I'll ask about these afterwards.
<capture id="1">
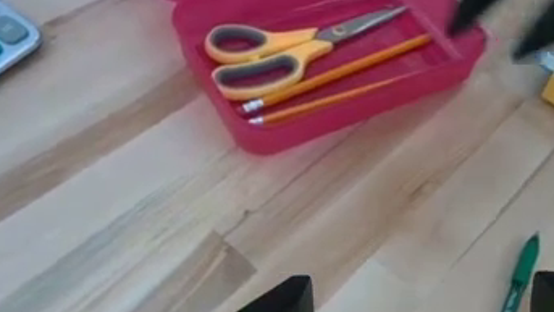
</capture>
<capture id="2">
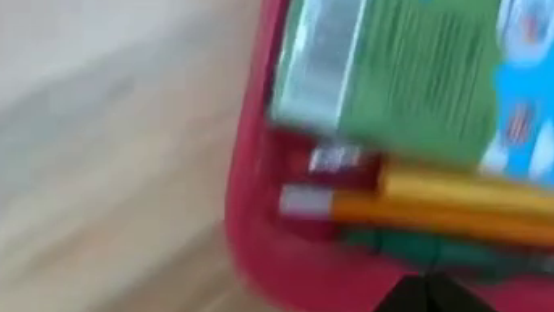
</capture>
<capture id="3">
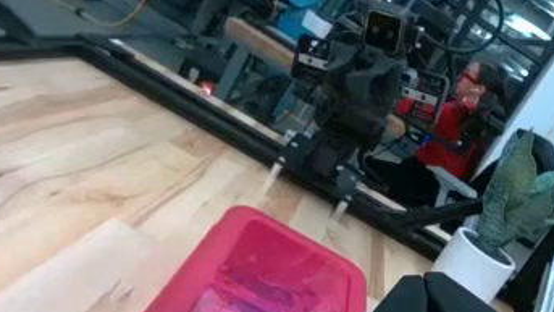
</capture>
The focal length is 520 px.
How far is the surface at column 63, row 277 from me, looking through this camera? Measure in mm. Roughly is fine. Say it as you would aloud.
three hundred seventy-five millimetres
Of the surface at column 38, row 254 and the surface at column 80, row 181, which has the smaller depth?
the surface at column 38, row 254
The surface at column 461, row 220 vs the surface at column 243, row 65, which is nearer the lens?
the surface at column 461, row 220
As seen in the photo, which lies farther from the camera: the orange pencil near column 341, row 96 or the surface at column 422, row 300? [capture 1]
the orange pencil near column 341, row 96
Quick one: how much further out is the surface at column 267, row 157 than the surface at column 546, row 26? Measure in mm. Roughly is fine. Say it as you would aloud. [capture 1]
one hundred forty millimetres
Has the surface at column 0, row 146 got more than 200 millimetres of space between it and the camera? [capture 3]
yes
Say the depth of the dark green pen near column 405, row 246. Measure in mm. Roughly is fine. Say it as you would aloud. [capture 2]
one hundred fifty-one millimetres
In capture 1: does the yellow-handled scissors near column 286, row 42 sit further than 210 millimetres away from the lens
yes
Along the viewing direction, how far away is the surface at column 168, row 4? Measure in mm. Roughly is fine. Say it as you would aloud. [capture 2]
one hundred fifty-two millimetres
